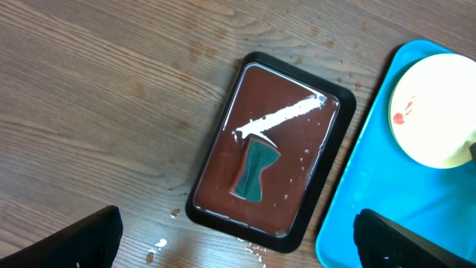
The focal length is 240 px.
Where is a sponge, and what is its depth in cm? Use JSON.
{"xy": [262, 155], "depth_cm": 39.5}
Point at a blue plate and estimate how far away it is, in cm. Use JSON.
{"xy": [422, 196], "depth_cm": 42.1}
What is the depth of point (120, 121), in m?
0.379
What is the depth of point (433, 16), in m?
0.404
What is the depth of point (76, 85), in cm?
37.1
